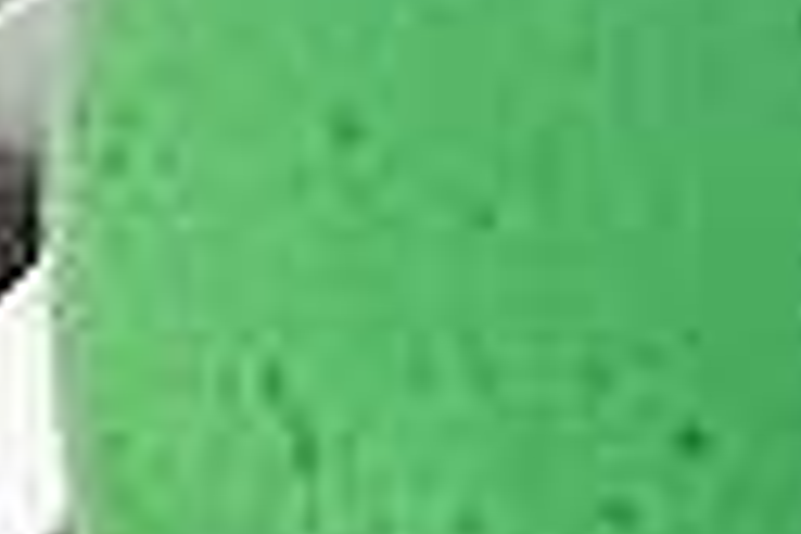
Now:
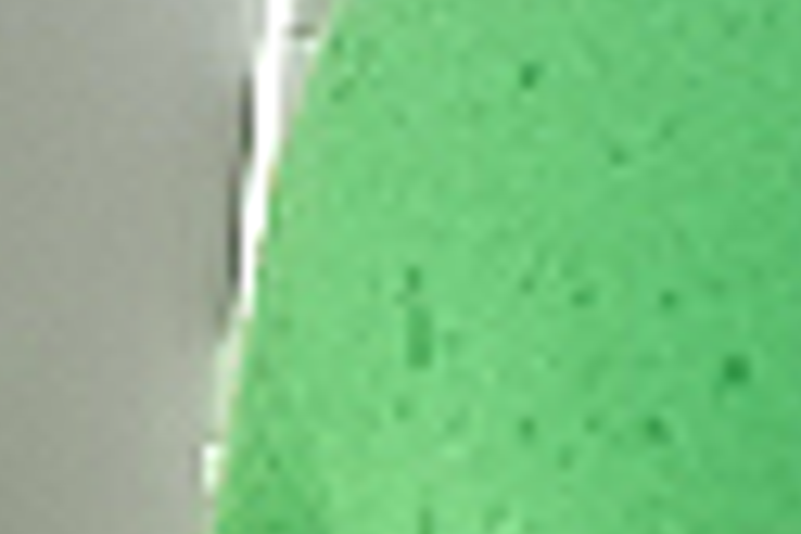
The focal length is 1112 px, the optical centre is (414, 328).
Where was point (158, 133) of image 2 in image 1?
out of view
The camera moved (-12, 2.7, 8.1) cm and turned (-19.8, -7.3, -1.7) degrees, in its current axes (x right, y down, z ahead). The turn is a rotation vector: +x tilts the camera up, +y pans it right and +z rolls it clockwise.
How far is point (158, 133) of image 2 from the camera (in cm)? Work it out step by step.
Match in image 1: out of view, so can't triangulate
Depth by eye: about 40.3 cm
